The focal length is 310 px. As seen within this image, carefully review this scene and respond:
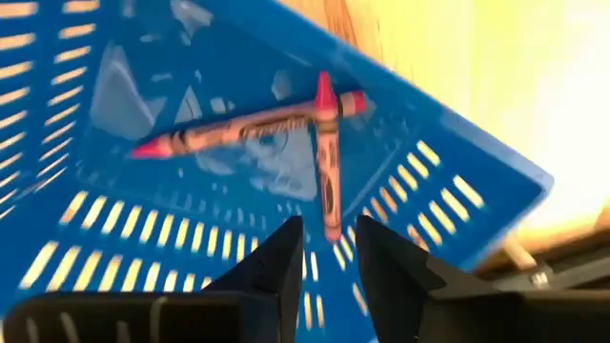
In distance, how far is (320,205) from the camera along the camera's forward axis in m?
0.150

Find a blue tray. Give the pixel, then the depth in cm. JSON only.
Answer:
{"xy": [113, 113], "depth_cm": 11.1}

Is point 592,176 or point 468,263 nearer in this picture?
point 468,263

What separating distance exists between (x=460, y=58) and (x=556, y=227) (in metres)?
0.147

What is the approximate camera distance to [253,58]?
0.355ft

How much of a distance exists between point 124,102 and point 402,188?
0.120m

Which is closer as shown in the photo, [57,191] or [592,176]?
[57,191]

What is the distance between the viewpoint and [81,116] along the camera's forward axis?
0.358 feet

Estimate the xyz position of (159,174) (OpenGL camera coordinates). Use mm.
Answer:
(-60, -1, -129)

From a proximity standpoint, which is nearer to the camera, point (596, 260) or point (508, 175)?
point (508, 175)

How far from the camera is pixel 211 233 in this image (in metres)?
0.150

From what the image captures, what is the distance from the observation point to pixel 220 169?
0.433 ft

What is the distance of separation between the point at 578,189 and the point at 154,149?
0.224m

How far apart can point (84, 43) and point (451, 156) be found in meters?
0.138

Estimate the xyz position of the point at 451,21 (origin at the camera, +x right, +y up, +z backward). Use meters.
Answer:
(0.054, 0.056, -0.112)

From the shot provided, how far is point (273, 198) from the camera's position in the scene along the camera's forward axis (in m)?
0.145

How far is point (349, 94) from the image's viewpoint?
0.386 ft

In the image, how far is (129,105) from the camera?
110 millimetres
